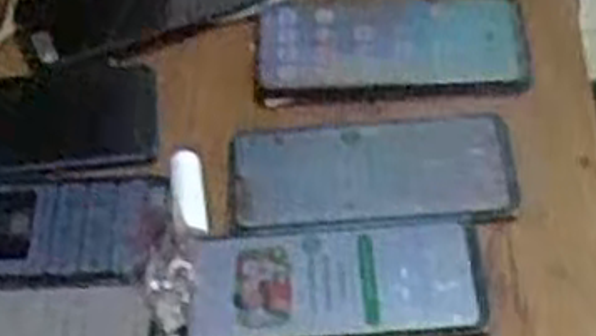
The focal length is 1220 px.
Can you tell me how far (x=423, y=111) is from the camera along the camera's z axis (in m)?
0.747

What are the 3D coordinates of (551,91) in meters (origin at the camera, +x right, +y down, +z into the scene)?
(0.155, -0.047, 0.751)

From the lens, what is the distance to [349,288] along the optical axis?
0.668m

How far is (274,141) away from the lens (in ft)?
2.413

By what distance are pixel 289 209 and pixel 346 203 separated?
0.033 metres

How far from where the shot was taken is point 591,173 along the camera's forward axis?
2.387 feet

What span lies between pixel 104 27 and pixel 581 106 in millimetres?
308

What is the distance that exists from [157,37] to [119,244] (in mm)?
174

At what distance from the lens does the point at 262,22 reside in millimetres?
806

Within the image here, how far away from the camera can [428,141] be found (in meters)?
0.727

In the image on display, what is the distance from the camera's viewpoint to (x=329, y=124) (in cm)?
74.5

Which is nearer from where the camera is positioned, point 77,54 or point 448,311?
point 448,311

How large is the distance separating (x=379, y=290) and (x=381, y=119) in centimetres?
12.2

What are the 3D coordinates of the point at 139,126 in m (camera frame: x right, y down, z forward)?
(-0.097, -0.025, 0.743)

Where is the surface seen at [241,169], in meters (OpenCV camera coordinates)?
(-0.034, 0.001, 0.723)

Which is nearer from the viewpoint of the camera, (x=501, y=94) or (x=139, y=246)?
(x=139, y=246)

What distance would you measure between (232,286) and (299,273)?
0.130 feet

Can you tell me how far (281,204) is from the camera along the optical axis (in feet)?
2.303

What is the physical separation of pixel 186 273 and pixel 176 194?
54mm

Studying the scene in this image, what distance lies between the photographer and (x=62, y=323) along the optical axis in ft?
2.172

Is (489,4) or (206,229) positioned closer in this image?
(206,229)
